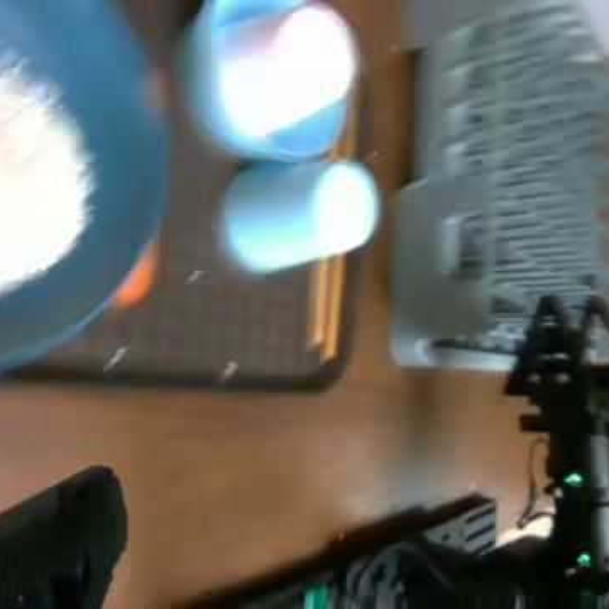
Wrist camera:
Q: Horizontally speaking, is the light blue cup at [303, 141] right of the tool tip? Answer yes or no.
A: no
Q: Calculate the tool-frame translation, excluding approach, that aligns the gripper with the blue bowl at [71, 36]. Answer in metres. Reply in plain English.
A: Shift 0.148 metres left and 0.074 metres up.
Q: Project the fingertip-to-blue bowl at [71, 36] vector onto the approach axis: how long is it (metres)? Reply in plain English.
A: Approximately 0.223 metres.
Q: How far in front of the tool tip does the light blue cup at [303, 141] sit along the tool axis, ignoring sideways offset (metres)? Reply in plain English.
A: 0.321 metres along the approach axis.
